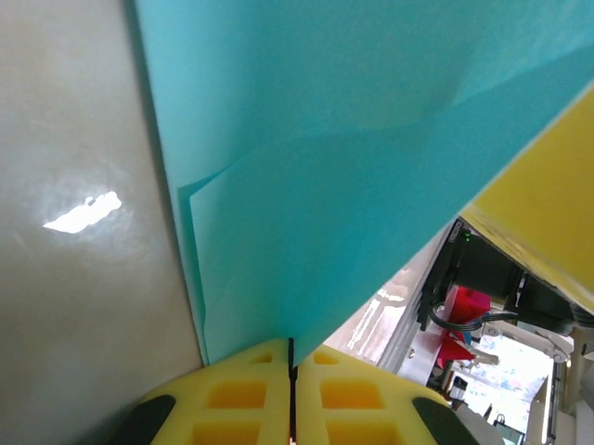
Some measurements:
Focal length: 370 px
100 mm: is the surface at column 217, row 180 farther than that from the camera? Reply YES or NO.
Answer: NO
Find the depth of the surface at column 203, row 249. Measure in mm.
Answer: around 65 mm
What's the camera depth reading for the surface at column 230, row 355? Measure in mm.
Answer: around 81 mm
How far does the camera sit from the surface at column 212, row 117? Measure in mm.
Answer: around 55 mm
distance camera the surface at column 339, row 260
Measure in mm.
Answer: around 70 mm
Checking: how far is the surface at column 224, row 319 from my camera right now? Measure in mm.
Answer: around 76 mm
